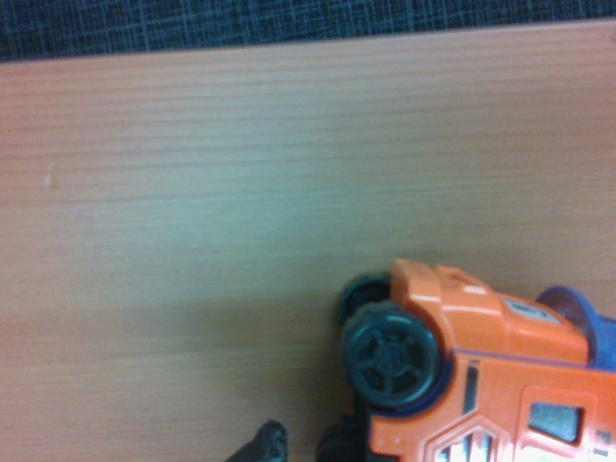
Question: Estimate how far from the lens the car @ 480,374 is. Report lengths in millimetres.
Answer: 123 millimetres

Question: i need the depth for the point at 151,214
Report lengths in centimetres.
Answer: 17.4 centimetres

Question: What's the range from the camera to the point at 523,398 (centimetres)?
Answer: 12.3 centimetres

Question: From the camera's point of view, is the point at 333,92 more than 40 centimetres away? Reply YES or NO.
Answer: NO

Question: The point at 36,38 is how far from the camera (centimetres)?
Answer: 66.8 centimetres

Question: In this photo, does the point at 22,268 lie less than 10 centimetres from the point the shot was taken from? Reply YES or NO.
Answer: NO

